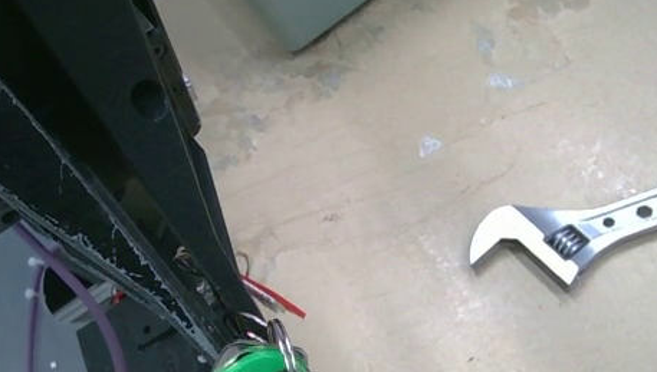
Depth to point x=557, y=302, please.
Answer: About 37.9 cm.
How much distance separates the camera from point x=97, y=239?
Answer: About 14.4 cm.
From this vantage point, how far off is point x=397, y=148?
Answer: About 47.1 cm.
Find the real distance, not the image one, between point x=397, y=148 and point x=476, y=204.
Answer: About 7.7 cm.
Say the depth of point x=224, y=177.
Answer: About 51.8 cm.
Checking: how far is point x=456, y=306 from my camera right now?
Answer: About 40.0 cm.
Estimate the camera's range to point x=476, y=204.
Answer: About 42.9 cm.
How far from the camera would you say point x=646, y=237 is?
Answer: About 38.0 cm.
